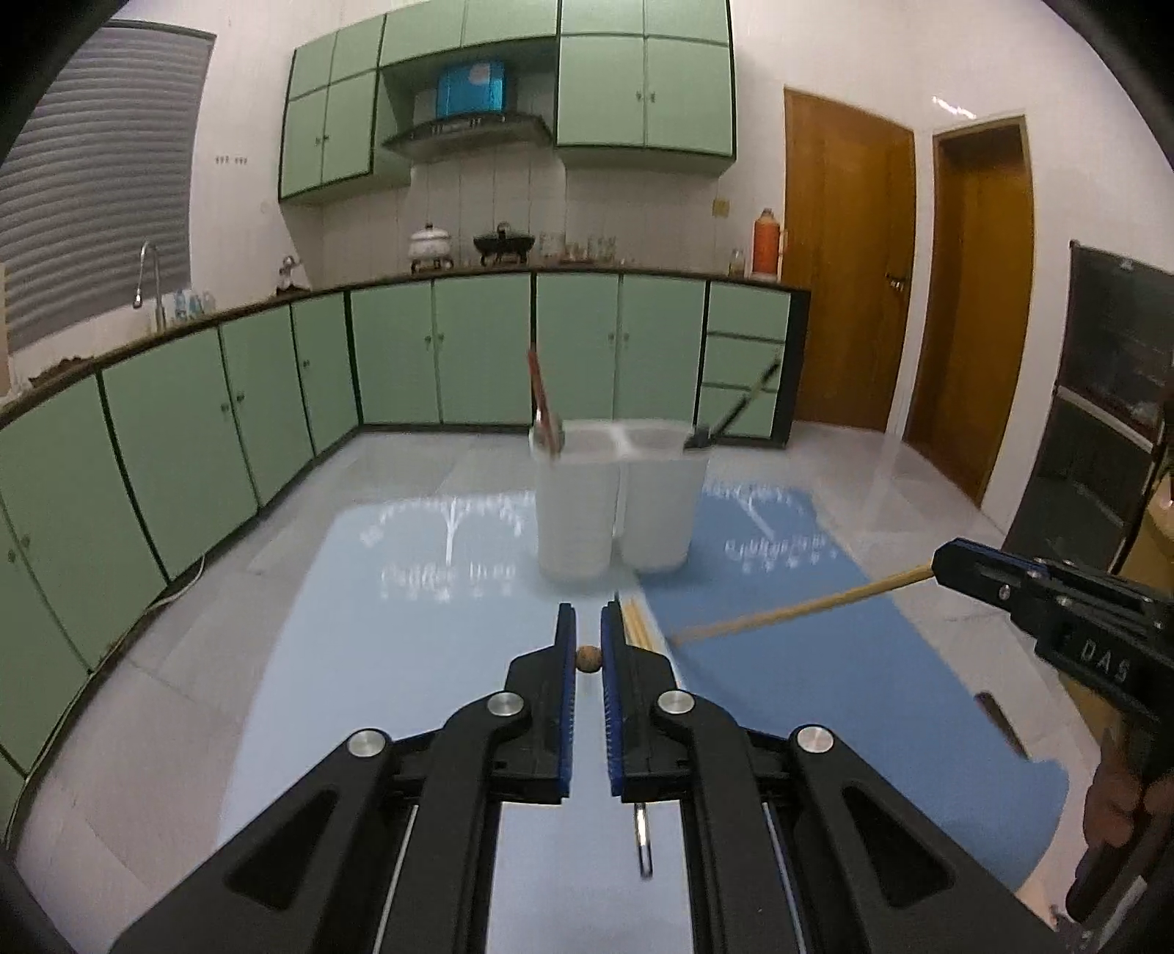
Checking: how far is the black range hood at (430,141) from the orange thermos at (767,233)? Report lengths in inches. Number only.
65.2
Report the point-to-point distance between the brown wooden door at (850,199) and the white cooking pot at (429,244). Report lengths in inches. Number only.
90.8
